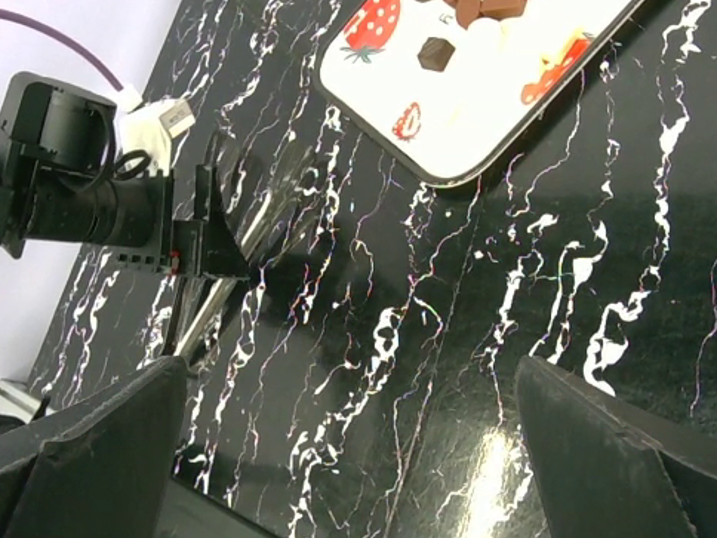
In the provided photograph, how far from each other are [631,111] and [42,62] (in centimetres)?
76.1

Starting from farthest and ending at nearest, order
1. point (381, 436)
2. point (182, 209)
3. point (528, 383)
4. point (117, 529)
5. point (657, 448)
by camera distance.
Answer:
point (182, 209) > point (381, 436) > point (528, 383) > point (117, 529) > point (657, 448)

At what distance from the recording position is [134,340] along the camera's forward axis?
0.666 m

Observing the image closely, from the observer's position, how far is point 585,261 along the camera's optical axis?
1.323ft

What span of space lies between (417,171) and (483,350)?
0.164 m

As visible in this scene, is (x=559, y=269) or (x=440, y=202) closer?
(x=559, y=269)

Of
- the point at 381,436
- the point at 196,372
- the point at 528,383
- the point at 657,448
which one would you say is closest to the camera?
the point at 657,448

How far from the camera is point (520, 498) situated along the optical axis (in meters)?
0.372

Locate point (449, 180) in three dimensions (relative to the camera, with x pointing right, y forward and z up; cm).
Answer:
(7.4, 47.3, 7.2)

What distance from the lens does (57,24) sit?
0.855m

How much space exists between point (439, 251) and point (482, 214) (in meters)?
0.045

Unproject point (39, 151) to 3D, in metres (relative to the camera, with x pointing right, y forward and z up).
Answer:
(-0.221, 0.402, 0.081)

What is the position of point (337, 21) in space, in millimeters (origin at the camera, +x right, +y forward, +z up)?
(-24, 656, 276)

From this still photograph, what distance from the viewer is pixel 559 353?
1.285 ft

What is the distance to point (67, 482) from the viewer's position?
8.7 centimetres

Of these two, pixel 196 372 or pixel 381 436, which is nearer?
pixel 381 436

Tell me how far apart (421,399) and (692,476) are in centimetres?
37.3

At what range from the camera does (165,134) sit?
50.2 centimetres

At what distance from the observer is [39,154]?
402mm

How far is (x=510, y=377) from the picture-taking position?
0.405m

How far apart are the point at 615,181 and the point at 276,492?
361 mm

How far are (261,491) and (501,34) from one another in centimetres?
44.6
